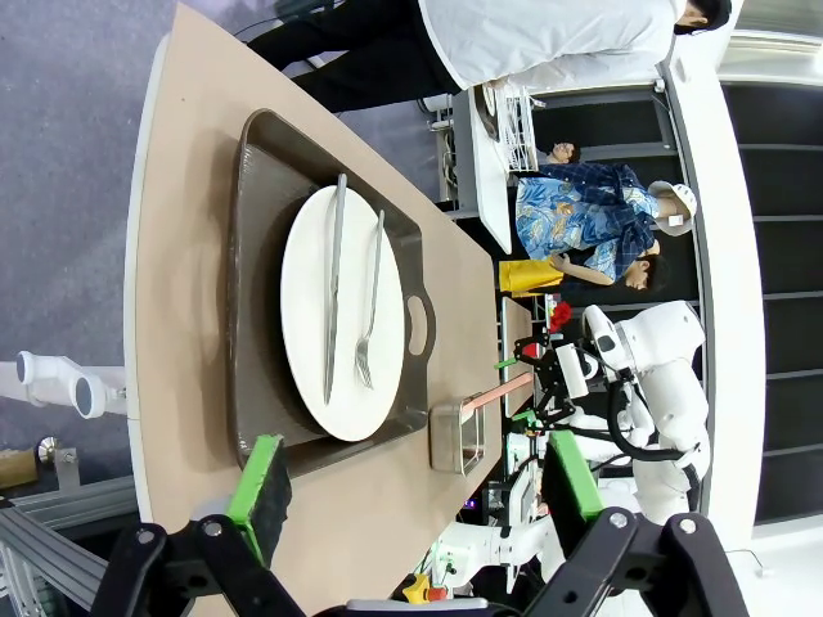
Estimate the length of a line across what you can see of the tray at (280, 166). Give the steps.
Actual size ≈ 28.6 cm
Opposite edges: (331, 154), (331, 463)
Size in the image = 463 - 154 = 309 px
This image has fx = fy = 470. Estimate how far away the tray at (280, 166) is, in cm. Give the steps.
Depth = focal length · actual size / size in the image = 470 · 28.6 / 309 = 43.5 cm
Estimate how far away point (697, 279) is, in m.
4.006
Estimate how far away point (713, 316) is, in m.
3.815
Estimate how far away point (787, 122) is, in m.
3.505
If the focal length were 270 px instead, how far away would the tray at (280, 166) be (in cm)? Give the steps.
Depth = focal length · actual size / size in the image = 270 · 28.6 / 309 = 25.0 cm
